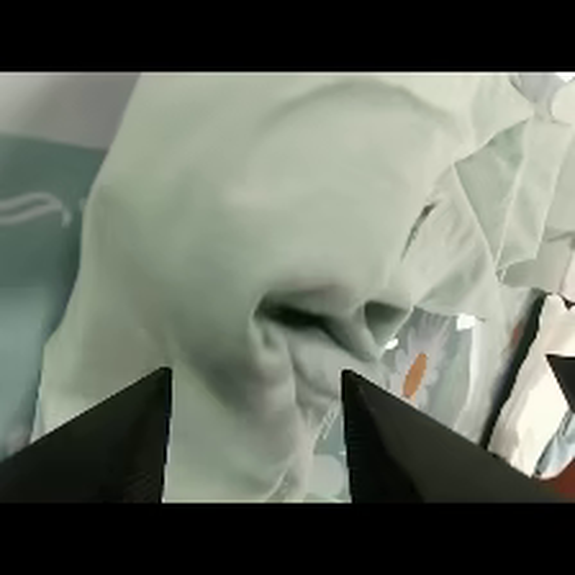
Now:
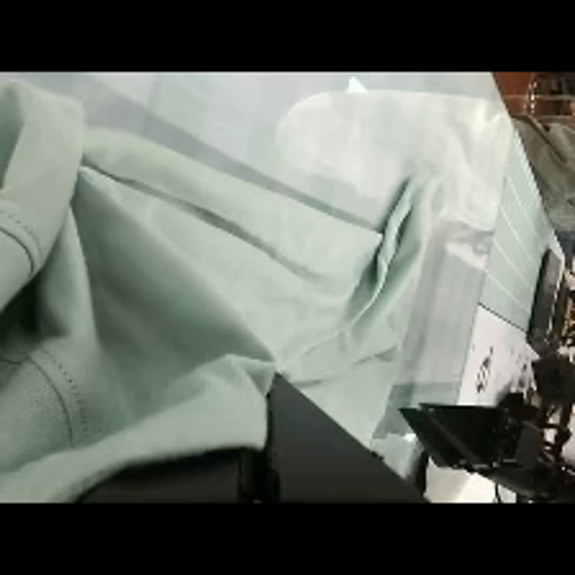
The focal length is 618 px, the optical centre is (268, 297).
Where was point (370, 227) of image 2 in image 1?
out of view
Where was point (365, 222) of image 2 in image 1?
out of view
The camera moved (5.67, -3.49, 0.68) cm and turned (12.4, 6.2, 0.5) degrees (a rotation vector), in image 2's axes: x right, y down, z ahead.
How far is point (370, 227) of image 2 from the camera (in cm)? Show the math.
Match in image 1: out of view, so can't triangulate
Depth ≈ 49.2 cm
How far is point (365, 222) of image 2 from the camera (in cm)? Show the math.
Match in image 1: out of view, so can't triangulate
Depth ≈ 48.1 cm
